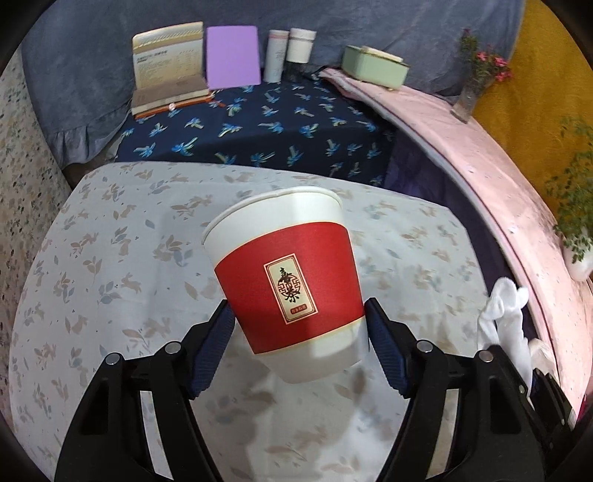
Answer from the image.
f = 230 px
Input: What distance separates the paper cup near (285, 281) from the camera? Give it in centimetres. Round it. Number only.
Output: 9
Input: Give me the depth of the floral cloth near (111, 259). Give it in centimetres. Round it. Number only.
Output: 19
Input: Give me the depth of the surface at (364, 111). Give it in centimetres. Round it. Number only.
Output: 58
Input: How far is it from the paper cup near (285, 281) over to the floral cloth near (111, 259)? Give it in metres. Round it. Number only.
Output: 0.23
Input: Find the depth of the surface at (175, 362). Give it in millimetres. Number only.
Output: 64
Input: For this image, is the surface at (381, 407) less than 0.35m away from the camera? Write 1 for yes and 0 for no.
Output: 1
